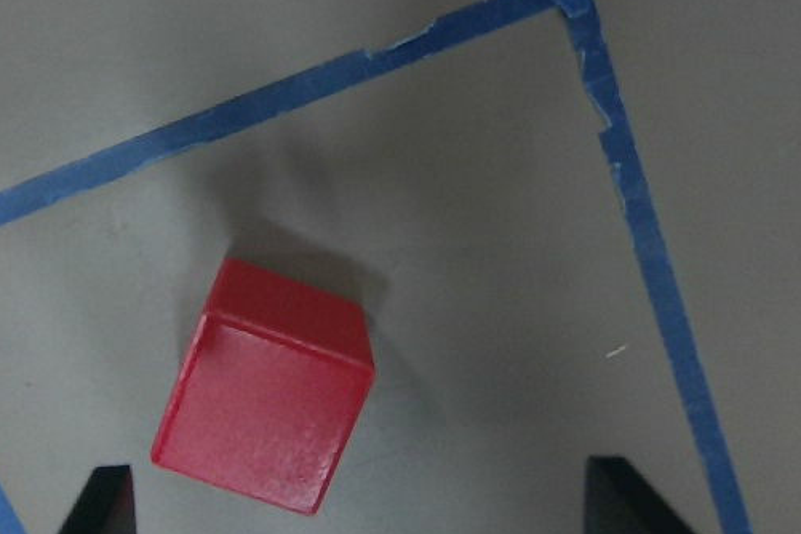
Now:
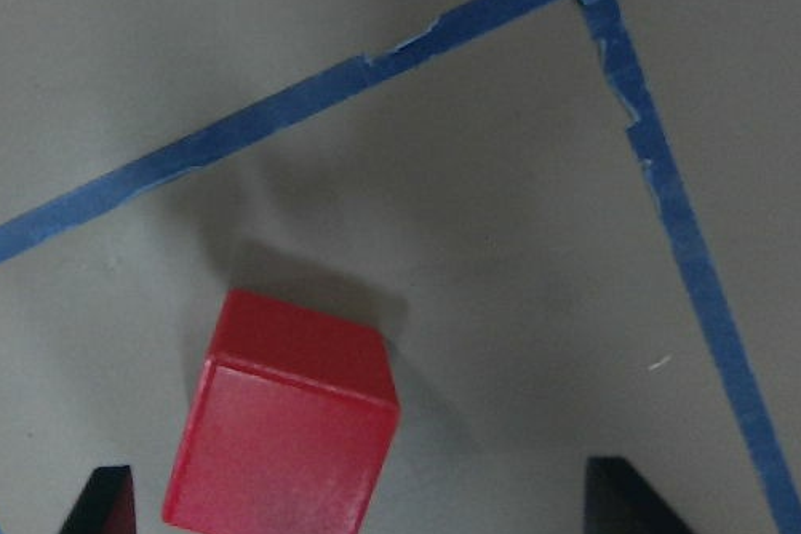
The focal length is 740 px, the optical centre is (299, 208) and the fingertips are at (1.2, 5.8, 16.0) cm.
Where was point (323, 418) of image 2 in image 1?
[305, 375]
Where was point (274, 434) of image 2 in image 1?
[259, 386]
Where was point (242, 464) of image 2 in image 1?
[227, 412]
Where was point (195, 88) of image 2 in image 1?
[207, 70]
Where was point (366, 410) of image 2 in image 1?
[345, 370]
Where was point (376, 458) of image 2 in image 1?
[350, 414]
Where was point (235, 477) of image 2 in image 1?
[221, 424]
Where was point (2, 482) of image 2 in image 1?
out of view
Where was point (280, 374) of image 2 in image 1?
[269, 333]
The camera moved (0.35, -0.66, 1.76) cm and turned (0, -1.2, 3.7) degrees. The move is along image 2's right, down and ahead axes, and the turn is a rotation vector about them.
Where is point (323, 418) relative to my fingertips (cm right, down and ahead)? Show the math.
Match in image 1: (305, 375)
Lens distortion: small
Corrected for the turn = (305, 375) rotated by (0, 1.2, -3.7) degrees = (331, 374)
Shift in y = 374 − 418 = -44 px
Pixels from centre = 374 − 208 = 166 px
Depth = (focal length × move down − pixels from centre × move ahead) / shift = (740 × (-0.66) − 166 × 1.76) / (-44) = (-488.4 − 292.16) / (-44) = -780.56 / (-44) = 17.7 cm
Right of the camera = (x − centre x) × depth / focal length = (323 − 299) × 17.7 / 740 = 0.6 cm
Down from the camera = (y − centre y) × depth / focal length = (418 − 208) × 17.7 / 740 = 5.0 cm
Offset = (right, down, depth) − fingertips = (0.6, 5.0, 17.7) − (1.2, 5.8, 16.0) = (-0.6, -0.8, 1.7) cm
Between the fingers? no
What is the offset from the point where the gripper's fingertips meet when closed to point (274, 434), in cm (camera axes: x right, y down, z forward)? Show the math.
Match in image 1: (259, 386)
Lens distortion: small
Corrected for the turn = (259, 386) rotated by (0, 1.2, -3.7) degrees = (286, 388)
Shift in y = 388 − 434 = -46 px
Pixels from centre = 388 − 208 = 180 px
Depth = (focal length × move down − pixels from centre × move ahead) / shift = (740 × (-0.66) − 180 × 1.76) / (-46) = (-488.4 − 316.8) / (-46) = -805.2 / (-46) = 17.5 cm
Right of the camera = (x − centre x) × depth / focal length = (274 − 299) × 17.5 / 740 = -0.6 cm
Down from the camera = (y − centre y) × depth / focal length = (434 − 208) × 17.5 / 740 = 5.3 cm
Offset = (right, down, depth) − fingertips = (-0.6, 5.3, 17.5) − (1.2, 5.8, 16.0) = (-1.8, -0.5, 1.5) cm
Between the fingers? no
